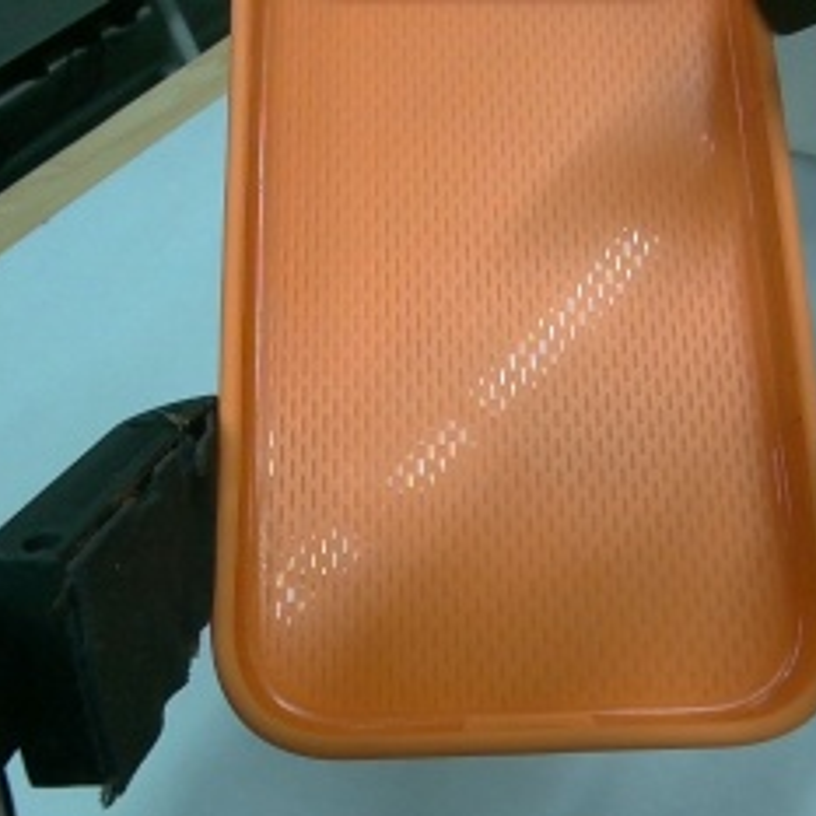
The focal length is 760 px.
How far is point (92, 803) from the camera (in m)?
0.201
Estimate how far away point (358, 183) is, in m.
0.102
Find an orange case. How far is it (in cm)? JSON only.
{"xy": [527, 572], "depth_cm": 9.3}
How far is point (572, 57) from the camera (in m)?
0.105
